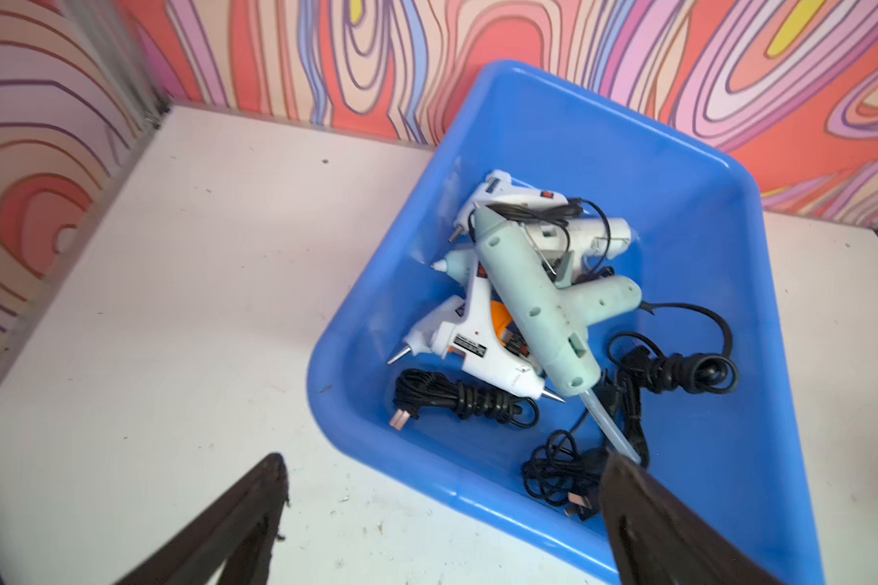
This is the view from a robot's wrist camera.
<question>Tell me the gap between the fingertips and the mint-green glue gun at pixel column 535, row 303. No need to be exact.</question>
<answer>The gap between the jaw tips and the mint-green glue gun at pixel column 535, row 303 is about 19 cm.</answer>
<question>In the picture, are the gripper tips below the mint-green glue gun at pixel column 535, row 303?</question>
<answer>Yes.</answer>
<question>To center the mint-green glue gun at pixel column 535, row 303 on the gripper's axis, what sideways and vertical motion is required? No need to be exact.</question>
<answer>To line the gripper up with the mint-green glue gun at pixel column 535, row 303 in its own frame, it should move 7 cm to the right and 4 cm down.</answer>
